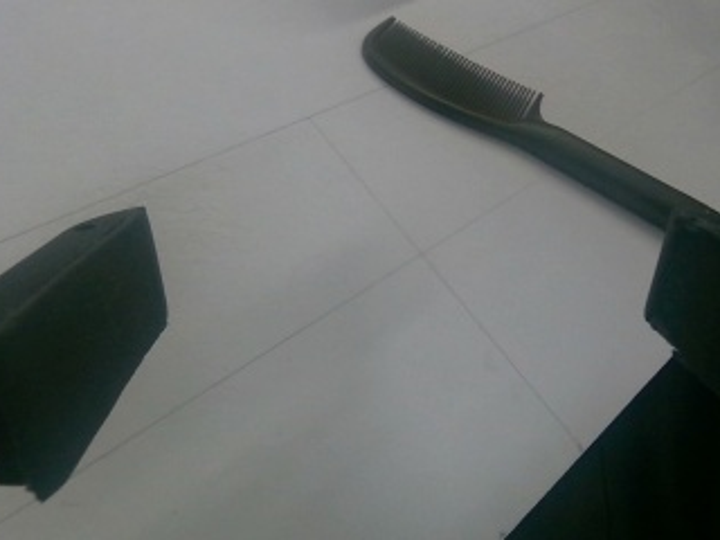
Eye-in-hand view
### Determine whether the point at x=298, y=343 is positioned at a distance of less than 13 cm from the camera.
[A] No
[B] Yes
[A]

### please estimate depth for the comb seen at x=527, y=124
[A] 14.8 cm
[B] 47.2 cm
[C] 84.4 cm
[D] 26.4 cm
[D]

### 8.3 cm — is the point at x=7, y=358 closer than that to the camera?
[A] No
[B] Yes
[B]

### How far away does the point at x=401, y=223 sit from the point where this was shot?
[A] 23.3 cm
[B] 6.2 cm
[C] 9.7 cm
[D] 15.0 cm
[A]

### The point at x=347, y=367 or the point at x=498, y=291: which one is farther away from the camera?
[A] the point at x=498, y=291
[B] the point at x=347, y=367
[A]

